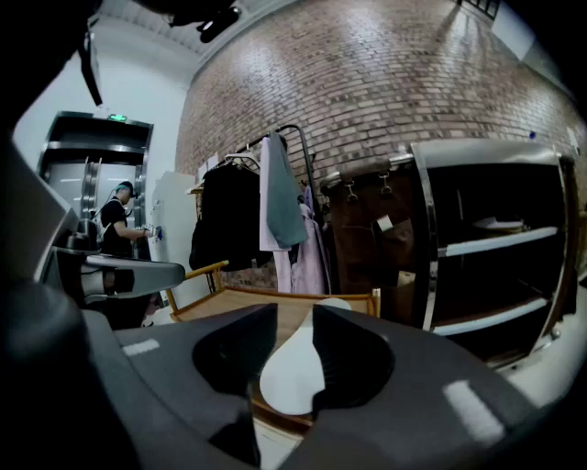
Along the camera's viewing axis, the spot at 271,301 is 458 mm out.
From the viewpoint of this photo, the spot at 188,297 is 1385 mm away.
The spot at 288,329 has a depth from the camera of 315 mm.
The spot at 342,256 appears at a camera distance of 468 mm.
